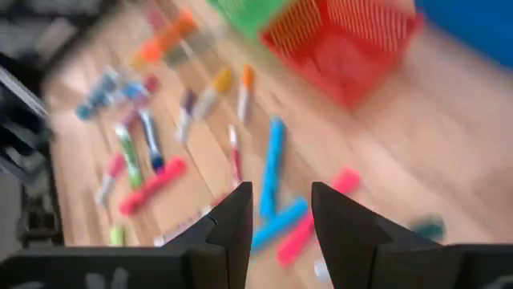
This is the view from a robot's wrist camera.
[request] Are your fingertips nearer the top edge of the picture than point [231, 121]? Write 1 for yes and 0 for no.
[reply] 0
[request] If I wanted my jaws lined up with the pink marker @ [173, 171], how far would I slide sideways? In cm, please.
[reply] left by 13.1 cm
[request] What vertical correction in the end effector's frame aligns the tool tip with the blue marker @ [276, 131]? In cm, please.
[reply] down by 4.0 cm
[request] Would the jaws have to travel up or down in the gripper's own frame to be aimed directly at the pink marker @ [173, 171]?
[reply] down
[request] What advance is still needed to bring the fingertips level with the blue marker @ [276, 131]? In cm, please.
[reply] around 21.2 cm
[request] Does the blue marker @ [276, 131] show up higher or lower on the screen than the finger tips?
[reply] higher
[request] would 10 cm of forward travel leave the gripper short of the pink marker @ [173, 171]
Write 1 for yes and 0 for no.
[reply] 1
